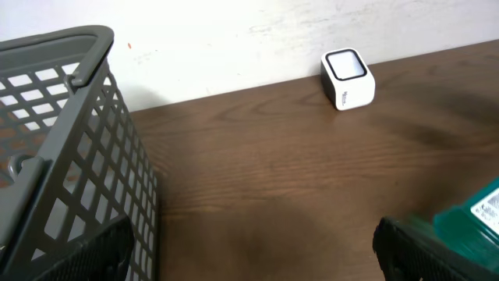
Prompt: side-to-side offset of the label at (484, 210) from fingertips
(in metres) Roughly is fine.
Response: 0.22 m to the right.

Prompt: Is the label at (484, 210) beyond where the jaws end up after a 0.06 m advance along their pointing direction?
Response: Yes.

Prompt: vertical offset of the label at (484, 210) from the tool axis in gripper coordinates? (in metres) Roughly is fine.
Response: 0.09 m down.

